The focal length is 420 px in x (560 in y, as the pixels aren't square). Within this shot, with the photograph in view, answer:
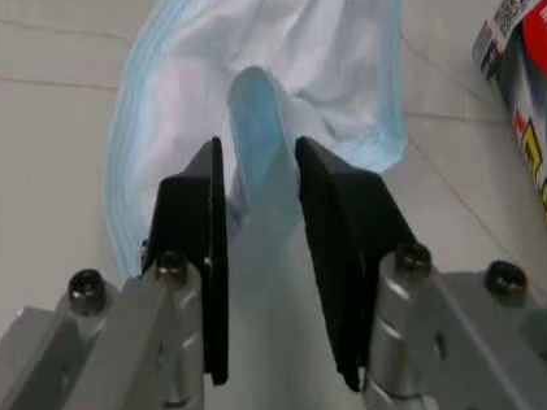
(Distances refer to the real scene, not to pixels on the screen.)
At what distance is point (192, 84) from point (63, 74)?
8.3cm

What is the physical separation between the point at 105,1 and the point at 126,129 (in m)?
0.12

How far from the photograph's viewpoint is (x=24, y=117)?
0.606 ft

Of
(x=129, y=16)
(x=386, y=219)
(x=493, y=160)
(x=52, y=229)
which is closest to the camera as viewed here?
(x=386, y=219)

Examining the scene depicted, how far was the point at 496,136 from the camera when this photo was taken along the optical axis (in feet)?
0.60

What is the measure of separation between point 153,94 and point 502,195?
5.46 inches

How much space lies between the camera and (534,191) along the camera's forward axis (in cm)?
16.7

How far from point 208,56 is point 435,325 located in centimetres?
12.7

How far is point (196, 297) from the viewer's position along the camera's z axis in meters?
0.09

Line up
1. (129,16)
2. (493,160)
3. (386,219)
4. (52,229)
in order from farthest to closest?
(129,16) → (493,160) → (52,229) → (386,219)

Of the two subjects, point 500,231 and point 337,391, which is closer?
point 337,391

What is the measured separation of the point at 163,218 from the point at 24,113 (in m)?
0.13

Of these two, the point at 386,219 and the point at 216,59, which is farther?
the point at 216,59

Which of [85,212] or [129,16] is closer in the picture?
[85,212]

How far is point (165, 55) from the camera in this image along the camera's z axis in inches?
6.94

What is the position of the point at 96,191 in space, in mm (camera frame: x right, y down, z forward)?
(-71, -4, 162)

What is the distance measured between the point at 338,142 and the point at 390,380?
0.10 m

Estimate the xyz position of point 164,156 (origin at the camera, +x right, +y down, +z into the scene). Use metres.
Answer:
(-0.044, -0.015, 0.166)

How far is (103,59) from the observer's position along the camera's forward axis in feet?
0.70

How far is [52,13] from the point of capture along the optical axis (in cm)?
24.3

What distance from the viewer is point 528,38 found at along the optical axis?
0.17 m

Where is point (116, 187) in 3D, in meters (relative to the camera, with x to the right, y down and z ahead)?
(-0.063, -0.005, 0.163)

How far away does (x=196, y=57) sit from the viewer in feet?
0.58
